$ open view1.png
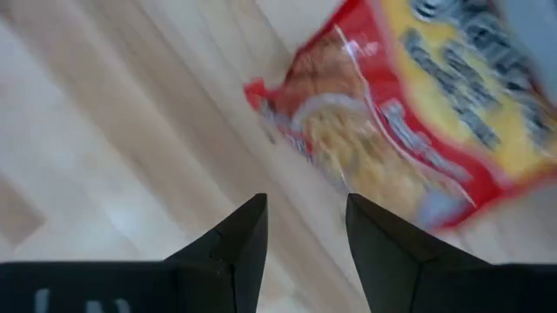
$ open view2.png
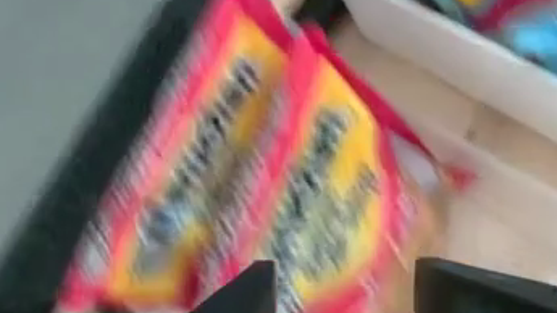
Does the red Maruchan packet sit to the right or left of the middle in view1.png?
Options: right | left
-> right
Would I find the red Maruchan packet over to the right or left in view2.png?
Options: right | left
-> left
